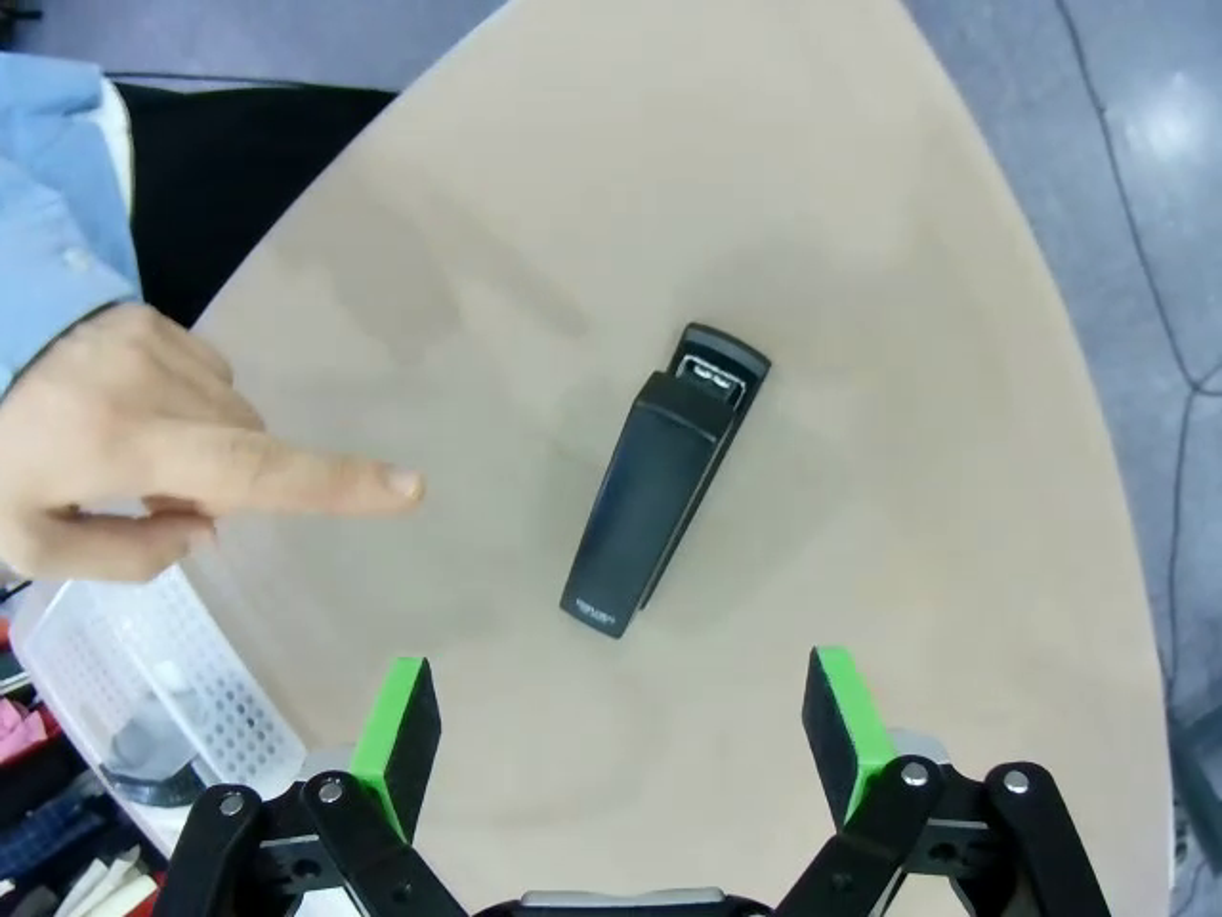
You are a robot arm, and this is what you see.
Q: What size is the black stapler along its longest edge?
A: 116 millimeters.
